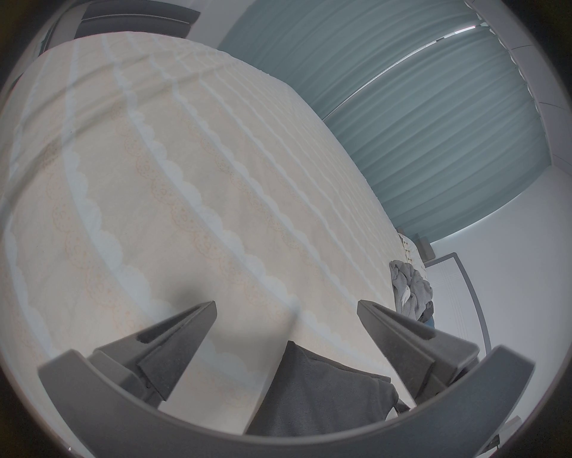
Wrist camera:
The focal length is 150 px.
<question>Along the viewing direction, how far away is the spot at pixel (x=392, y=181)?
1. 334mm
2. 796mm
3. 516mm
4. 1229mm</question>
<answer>4.</answer>
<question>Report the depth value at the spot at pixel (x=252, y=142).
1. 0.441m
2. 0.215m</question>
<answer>2.</answer>
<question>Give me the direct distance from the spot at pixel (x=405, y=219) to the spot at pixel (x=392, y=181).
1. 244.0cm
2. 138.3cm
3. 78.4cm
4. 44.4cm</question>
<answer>4.</answer>
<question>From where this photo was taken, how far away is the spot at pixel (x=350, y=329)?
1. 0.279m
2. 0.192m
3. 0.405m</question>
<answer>2.</answer>
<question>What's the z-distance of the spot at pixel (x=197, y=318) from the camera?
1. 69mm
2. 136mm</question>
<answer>1.</answer>
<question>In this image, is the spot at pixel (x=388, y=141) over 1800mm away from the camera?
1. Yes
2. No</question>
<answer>2.</answer>
